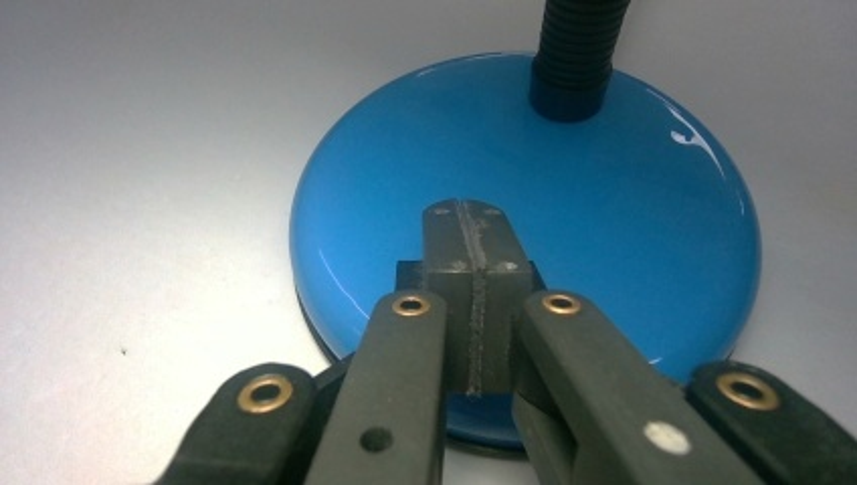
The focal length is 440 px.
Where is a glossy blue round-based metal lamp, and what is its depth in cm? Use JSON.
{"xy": [536, 134], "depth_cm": 13.9}
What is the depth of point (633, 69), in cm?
19.0
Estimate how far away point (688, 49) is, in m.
0.196
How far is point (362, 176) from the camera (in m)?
0.134
